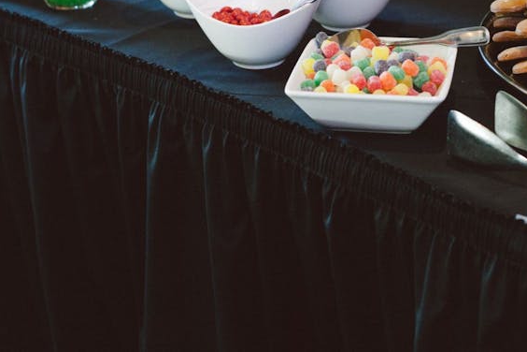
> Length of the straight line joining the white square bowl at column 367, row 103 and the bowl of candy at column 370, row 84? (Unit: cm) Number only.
2.6
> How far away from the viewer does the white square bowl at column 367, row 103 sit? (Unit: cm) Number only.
151.3
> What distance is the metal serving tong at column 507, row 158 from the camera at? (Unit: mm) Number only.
1471
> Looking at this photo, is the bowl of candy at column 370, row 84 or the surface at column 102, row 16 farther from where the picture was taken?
surface at column 102, row 16
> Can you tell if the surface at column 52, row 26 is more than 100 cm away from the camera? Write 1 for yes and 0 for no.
1
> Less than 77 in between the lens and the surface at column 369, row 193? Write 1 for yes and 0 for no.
1
